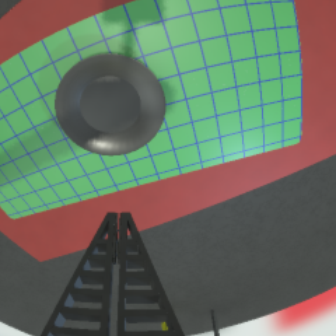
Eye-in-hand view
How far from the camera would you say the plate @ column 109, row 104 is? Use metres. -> about 0.35 m
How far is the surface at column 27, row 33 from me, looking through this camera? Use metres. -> about 0.26 m
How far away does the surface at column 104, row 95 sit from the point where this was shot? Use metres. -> about 0.34 m
